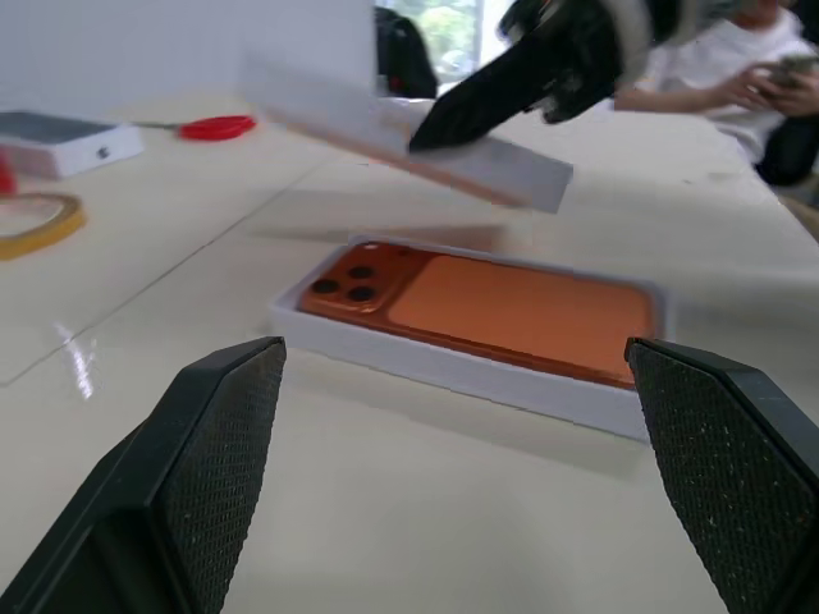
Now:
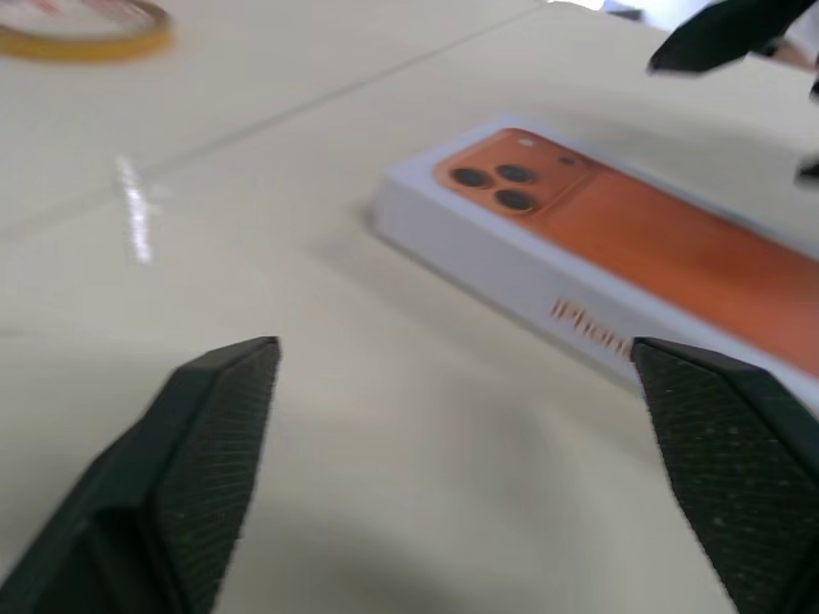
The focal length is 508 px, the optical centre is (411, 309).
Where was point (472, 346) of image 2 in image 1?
[358, 392]
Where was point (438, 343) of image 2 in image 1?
[330, 397]
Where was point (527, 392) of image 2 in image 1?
[403, 413]
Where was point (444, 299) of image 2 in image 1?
[333, 364]
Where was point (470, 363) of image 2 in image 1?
[356, 405]
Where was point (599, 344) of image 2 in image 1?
[450, 364]
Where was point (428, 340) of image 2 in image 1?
[322, 397]
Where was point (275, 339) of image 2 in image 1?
on the gripper
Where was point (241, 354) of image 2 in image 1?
on the gripper
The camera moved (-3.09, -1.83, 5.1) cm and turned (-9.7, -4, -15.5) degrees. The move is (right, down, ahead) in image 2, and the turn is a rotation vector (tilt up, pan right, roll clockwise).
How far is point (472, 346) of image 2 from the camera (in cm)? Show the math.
Match in image 1: (358, 392)
Lens distortion: small
With the camera's turn undone = (358, 392) rotated by (9.7, 4, 15.5) degrees = (385, 294)
Parallax in x = 385 - 472 = -87 px
Pixels from centre = 385 - 411 = -26 px
Depth = (focal length * move right - pixels from centre * move ahead) / parallax = (508 * (-3.09) - (-26) * 5.1) / (-87) = (-1569.72 - (-132.6)) / (-87) = -1437.12 / (-87) = 16.5 cm
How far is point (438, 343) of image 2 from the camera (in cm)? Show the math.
Match in image 1: (330, 397)
Lens distortion: small
With the camera's turn undone = (330, 397) rotated by (9.7, 4, 15.5) degrees = (358, 291)
Parallax in x = 358 - 438 = -80 px
Pixels from centre = 358 - 411 = -53 px
Depth = (focal length * move right - pixels from centre * move ahead) / parallax = (508 * (-3.09) - (-53) * 5.1) / (-80) = (-1569.72 - (-270.3)) / (-80) = -1299.42 / (-80) = 16.2 cm
